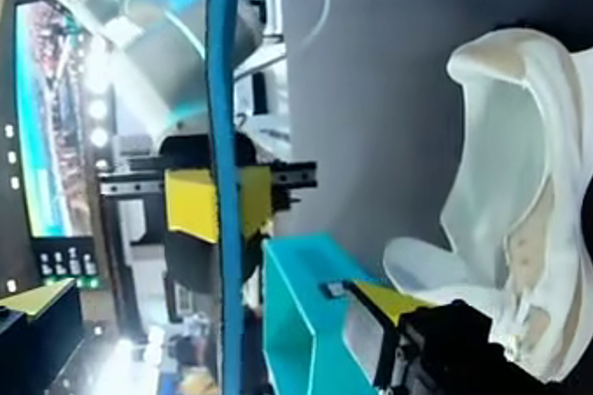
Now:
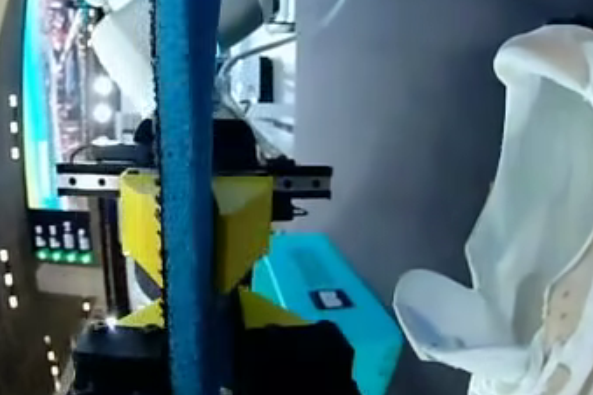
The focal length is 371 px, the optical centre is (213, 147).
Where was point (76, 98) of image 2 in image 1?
[72, 124]
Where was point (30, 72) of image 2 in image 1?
[24, 101]
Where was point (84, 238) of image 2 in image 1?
[90, 263]
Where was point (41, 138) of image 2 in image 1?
[39, 167]
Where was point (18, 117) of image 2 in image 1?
[15, 147]
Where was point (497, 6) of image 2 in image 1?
[456, 11]
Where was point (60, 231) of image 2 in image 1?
[66, 258]
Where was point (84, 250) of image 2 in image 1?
[91, 275]
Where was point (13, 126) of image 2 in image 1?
[11, 156]
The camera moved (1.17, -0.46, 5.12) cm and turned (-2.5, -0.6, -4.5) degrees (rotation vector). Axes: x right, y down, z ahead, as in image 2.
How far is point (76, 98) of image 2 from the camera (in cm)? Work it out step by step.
Match in image 1: (72, 124)
Lens distortion: too large to triangulate
Estimated depth ~ 569.4 cm
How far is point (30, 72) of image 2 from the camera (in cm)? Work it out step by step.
Match in image 1: (24, 101)
Lens distortion: too large to triangulate
Estimated depth ~ 557.0 cm
